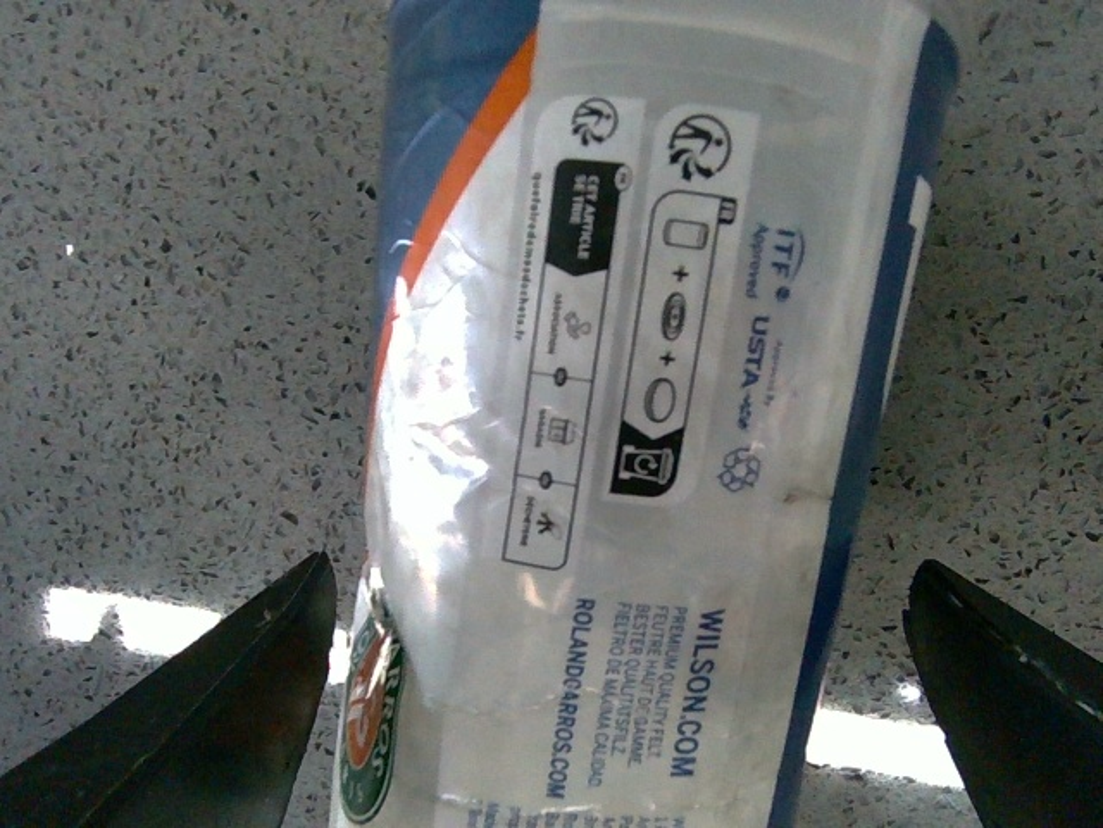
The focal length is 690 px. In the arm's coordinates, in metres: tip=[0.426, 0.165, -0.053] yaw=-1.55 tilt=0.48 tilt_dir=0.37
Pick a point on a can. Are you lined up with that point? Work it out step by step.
Can: at (657, 432)
Spot straight below the gripper: (606, 576)
Offset right in the picture ~ 0.007 m
Offset up in the picture ~ 0.024 m
Picture right, in the arm's axes = (cos(yaw), sin(yaw)) = (cos(-1.55), sin(-1.55)) = (0.021, -1.000)
Picture up, in the arm's axes = (-sin(yaw), cos(yaw)) = (1.000, 0.021)
Move = offset right * picture right + offset up * picture up = 0.007 * (0.021, -1.000) + 0.024 * (1.000, 0.021) = (0.024, -0.006) m
New position = tip + move = (0.426, 0.165) + (0.024, -0.006) = (0.450, 0.159) m
Distance to move = sqrt(0.024**2 + (-0.006)**2) = 0.025 m
Lined up (within 0.02 m)? 0.025 >= 0.02, so no
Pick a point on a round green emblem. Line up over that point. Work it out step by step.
Round green emblem: at (362, 759)
Spot straight below the gripper: (606, 576)
Offset right in the picture ~ -0.028 m
Offset up in the picture ~ -0.019 m
Picture right, in the arm's axes = (cos(yaw), sin(yaw)) = (cos(-1.55), sin(-1.55)) = (0.021, -1.000)
Picture up, in the arm's axes = (-sin(yaw), cos(yaw)) = (1.000, 0.021)
Move = offset right * picture right + offset up * picture up = -0.028 * (0.021, -1.000) + (-0.019) * (1.000, 0.021) = (-0.020, 0.028) m
New position = tip + move = (0.426, 0.165) + (-0.020, 0.028) = (0.406, 0.193) m
Distance to move = sqrt((-0.020)**2 + 0.028**2) = 0.034 m
Lined up to begin with (within 0.02 m)? 0.034 >= 0.02, so no
